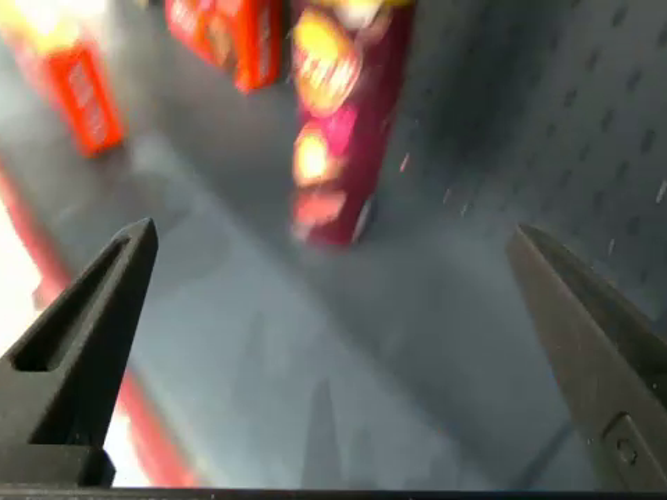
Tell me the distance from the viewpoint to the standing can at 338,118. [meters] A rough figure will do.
~0.27 m
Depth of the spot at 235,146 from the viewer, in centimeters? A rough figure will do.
~44 cm
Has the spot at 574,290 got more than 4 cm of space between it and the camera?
Yes
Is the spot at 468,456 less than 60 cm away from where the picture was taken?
Yes
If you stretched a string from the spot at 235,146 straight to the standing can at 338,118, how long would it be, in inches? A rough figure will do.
~8 in
